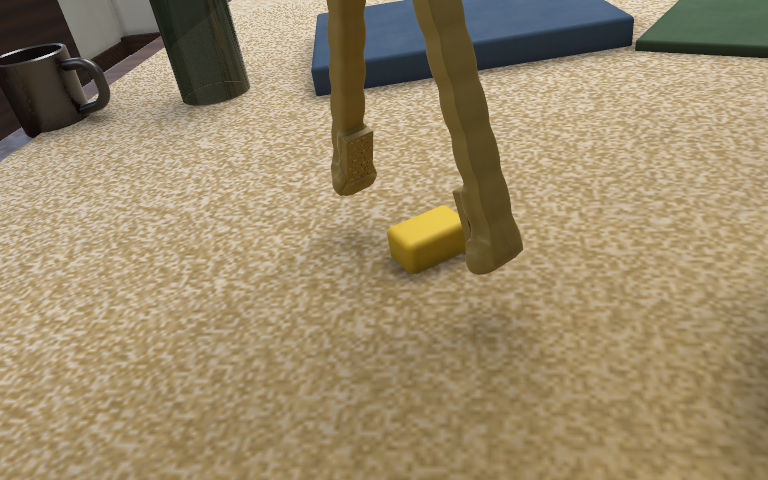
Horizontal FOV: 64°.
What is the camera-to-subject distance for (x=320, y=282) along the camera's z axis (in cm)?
32.8

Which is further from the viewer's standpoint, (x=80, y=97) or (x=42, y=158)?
(x=80, y=97)

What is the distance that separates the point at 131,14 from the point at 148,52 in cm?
379.9

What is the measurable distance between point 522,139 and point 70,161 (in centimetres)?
38.0

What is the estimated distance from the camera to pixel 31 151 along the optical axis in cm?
56.1

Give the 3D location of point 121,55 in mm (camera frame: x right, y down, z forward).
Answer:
(-1788, -1257, 4162)

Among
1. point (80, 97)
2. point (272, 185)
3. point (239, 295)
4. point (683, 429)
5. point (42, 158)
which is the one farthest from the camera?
point (80, 97)

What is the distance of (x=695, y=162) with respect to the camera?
377mm

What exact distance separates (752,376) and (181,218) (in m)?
0.335

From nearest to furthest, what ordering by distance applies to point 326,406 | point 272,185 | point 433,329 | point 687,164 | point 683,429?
1. point 683,429
2. point 326,406
3. point 433,329
4. point 687,164
5. point 272,185

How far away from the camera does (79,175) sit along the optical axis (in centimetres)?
49.8

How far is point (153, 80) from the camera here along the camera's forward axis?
0.700 metres

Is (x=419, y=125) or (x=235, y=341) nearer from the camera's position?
(x=235, y=341)

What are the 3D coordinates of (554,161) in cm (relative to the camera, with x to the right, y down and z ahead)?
(11.2, -5.2, 40.3)

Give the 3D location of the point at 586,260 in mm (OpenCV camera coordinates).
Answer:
(103, 10, 311)

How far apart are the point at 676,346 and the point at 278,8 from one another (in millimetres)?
837

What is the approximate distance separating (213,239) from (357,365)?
15.6cm

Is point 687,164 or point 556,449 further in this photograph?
point 687,164

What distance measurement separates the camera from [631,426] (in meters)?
0.225

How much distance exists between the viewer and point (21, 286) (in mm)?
367

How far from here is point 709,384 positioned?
23.6cm

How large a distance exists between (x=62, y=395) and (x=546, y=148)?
324 mm

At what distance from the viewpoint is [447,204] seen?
0.377 meters
